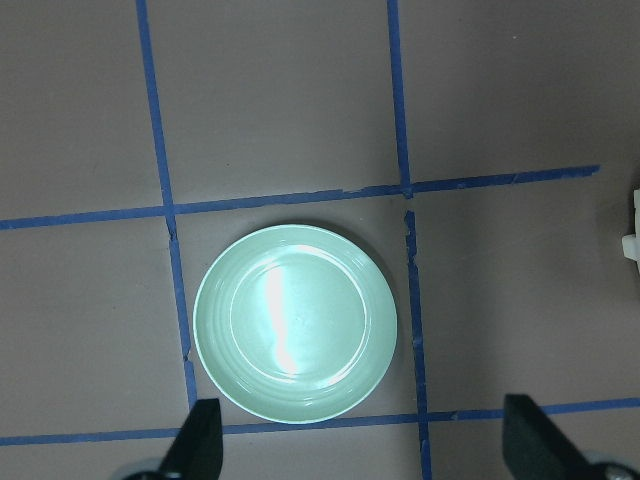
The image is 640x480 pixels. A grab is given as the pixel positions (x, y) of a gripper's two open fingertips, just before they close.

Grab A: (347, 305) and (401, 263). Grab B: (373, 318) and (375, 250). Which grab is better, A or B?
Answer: A

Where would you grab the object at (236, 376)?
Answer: [[250, 211], [274, 271]]

